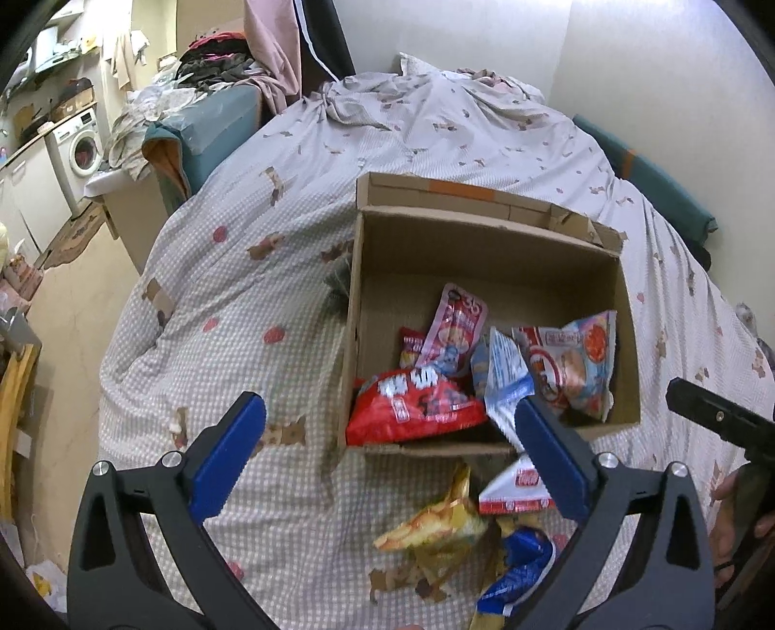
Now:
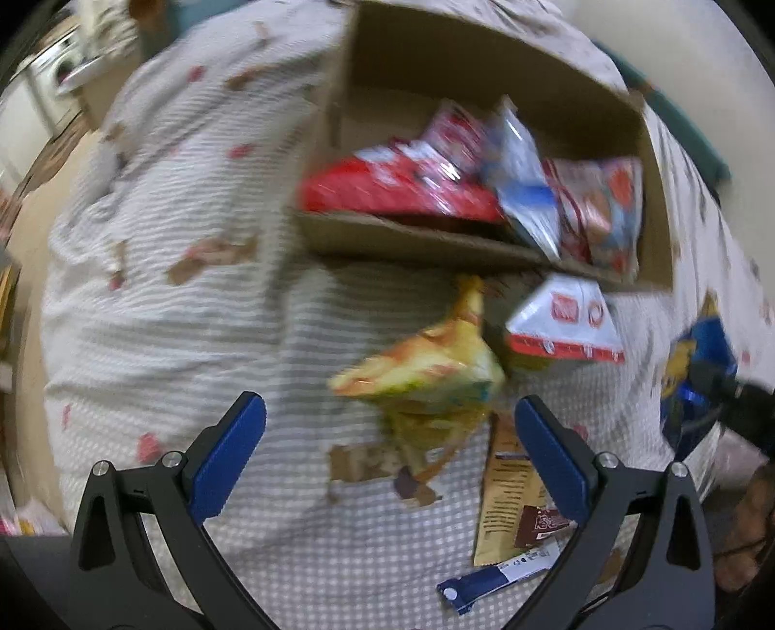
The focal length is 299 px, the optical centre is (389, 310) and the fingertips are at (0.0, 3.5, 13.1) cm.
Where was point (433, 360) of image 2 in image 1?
[437, 527]
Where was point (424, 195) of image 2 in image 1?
[428, 421]
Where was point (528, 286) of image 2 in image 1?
[503, 460]
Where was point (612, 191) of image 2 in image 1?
[586, 349]
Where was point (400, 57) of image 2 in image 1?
[405, 254]
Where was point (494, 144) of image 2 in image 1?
[481, 361]
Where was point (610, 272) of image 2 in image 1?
[587, 411]
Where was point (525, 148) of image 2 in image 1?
[506, 358]
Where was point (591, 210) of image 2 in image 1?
[568, 369]
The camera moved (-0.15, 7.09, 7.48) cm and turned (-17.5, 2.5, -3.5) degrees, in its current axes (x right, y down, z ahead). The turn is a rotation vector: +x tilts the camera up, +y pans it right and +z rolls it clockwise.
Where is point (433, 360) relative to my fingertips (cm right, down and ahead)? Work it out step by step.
In image 1: (437, 527)
Lens distortion: too large to triangulate
Depth ≈ 12.2 cm
Right of the camera = (x - centre x) · depth / focal length = (433 - 389) · 12.2 / 299 = 1.8 cm
Down from the camera = (y - centre y) · depth / focal length = (360 - 310) · 12.2 / 299 = 2.0 cm
Offset = (right, down, depth) - fingertips = (1.8, 2.0, 12.2) - (0.0, 3.5, 13.1) = (1.8, -1.5, -0.9) cm
Is that point where the fingertips would close? maybe
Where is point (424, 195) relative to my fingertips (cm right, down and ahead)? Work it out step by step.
In image 1: (428, 421)
Lens distortion: too large to triangulate
Depth ≈ 13.6 cm
Right of the camera ≈ 1.7 cm
Down from the camera ≈ -5.6 cm
Offset = (right, down, depth) - fingertips = (1.7, -5.6, 13.6) - (0.0, 3.5, 13.1) = (1.7, -9.1, 0.5) cm
Is that point where the fingertips would close? no
